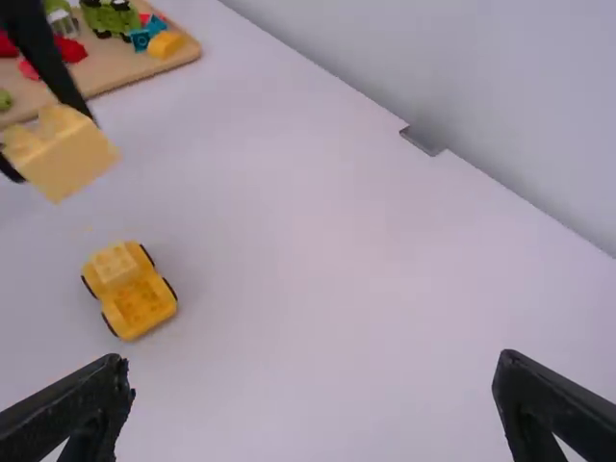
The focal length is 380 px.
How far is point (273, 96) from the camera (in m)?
0.566
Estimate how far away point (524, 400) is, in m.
0.081
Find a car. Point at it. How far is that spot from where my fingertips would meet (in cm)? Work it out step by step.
Where the fingertips would meet: at (311, 373), depth ≈ 9.5 cm
Car: at (131, 291), depth ≈ 34.2 cm
Ahead = object depth − fingertip depth = 34.2 − 9.5 = 24.7 cm
Right of the fingertips ≈ -16.3 cm
Down from the fingertips ≈ 1.6 cm
Straight-line distance = √(ahead² + right² + down²) = √(24.7² + (-16.3)² + 1.6²) = 29.6 cm
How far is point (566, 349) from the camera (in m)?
0.352
